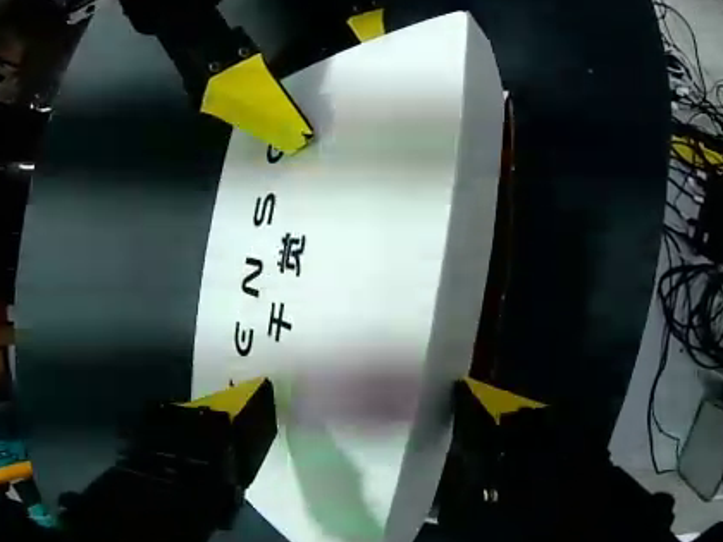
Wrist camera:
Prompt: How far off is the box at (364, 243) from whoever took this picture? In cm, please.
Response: approximately 10.6cm

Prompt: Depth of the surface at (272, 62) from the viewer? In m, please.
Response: approximately 0.219m

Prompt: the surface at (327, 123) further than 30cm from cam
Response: no

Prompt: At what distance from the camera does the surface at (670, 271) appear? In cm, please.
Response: approximately 64.4cm

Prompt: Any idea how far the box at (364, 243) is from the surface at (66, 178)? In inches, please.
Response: approximately 16.1in

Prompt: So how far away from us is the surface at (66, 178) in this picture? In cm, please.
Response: approximately 30.7cm

